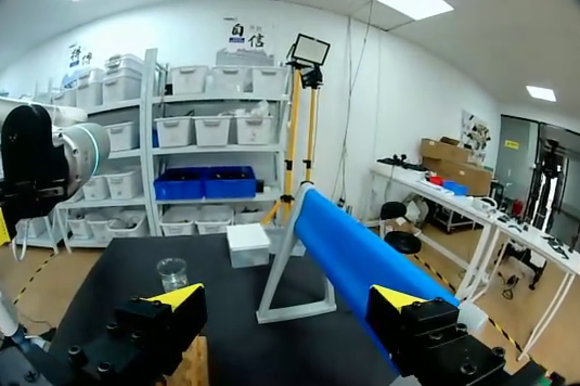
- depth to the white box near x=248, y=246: 568 mm
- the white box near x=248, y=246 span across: 106 mm
